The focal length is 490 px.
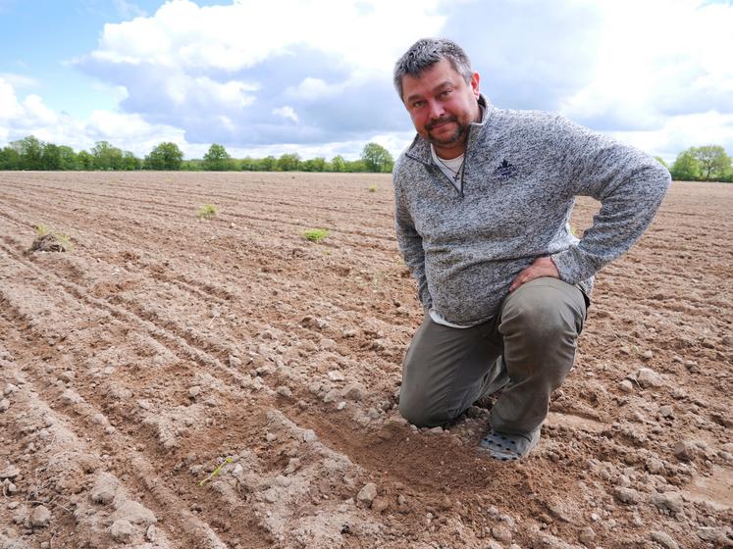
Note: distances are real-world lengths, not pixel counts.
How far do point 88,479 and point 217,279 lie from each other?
2867 millimetres

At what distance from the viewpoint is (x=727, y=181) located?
1524 inches

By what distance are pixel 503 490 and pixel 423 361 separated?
0.78 m

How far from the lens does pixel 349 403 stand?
280cm

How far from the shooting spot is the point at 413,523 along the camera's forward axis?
1981mm

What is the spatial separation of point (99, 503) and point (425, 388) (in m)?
1.57

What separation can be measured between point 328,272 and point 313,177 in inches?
1132

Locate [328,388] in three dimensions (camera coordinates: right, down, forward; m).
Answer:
(-0.23, 0.68, 2.93)

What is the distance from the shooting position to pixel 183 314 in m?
4.04

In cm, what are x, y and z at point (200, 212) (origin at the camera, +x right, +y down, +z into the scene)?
(-315, -118, 935)

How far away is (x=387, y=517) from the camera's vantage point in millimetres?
2014

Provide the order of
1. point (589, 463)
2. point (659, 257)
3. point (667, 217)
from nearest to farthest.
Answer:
point (589, 463) < point (659, 257) < point (667, 217)

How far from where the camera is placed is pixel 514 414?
2336mm

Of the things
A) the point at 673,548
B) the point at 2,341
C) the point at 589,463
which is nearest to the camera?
the point at 673,548

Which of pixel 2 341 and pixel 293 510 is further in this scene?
pixel 2 341

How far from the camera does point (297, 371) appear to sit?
10.4ft

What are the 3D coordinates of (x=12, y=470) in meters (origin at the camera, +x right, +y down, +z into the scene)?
(-1.65, 0.91, 2.29)

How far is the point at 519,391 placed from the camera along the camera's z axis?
2348mm

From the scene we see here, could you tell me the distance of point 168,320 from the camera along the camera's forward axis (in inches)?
153

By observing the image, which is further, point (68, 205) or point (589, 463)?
point (68, 205)

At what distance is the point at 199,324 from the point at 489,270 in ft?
7.87

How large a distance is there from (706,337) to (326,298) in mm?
2953
